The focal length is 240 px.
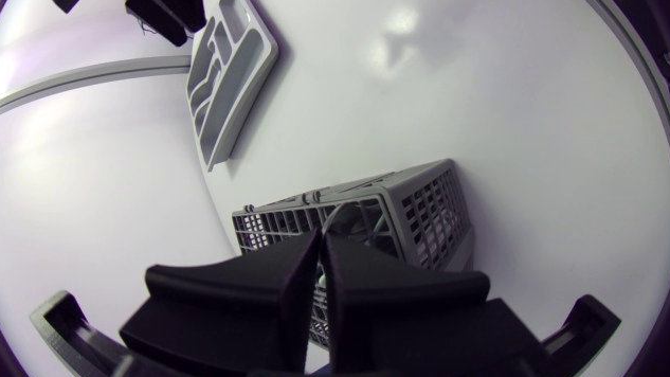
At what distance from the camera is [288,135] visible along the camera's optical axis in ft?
1.140

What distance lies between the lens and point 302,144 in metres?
0.331

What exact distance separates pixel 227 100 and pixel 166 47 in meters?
0.977

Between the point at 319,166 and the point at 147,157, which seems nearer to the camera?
the point at 319,166

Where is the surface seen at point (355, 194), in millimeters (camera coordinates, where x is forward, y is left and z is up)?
(122, -10, -3)

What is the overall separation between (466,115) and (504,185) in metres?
0.068

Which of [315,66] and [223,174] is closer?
[315,66]

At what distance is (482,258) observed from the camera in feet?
0.631

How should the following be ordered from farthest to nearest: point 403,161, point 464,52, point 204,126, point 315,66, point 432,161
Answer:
point 204,126 → point 315,66 → point 403,161 → point 432,161 → point 464,52

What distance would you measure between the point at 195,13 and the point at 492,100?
0.734 ft

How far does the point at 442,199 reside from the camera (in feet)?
0.509

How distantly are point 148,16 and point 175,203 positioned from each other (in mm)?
701

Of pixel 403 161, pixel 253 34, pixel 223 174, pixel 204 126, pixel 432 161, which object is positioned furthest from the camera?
pixel 223 174

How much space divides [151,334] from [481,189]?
0.732 feet

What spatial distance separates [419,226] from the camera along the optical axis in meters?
0.124

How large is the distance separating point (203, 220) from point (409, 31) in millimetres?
774

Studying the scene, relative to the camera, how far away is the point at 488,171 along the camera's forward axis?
6.83 inches

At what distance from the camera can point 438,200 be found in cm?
15.3

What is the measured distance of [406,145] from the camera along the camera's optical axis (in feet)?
0.732

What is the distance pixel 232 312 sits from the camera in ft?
0.130

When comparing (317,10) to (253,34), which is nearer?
(317,10)

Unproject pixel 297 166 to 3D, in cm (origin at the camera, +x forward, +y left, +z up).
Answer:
(35.1, 5.5, 3.2)

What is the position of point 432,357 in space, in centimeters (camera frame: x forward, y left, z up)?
(3.0, -1.6, -2.8)
